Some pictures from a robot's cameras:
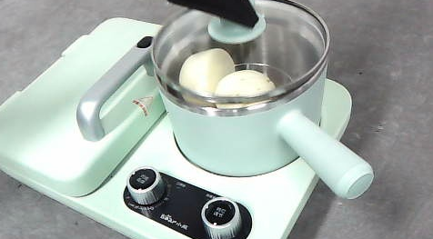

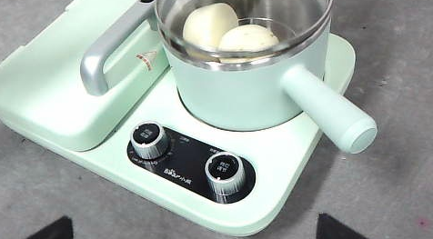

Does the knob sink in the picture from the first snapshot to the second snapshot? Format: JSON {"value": "no"}
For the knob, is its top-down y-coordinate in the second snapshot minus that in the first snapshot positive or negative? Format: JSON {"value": "negative"}
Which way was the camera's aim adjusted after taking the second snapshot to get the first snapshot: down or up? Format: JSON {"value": "up"}
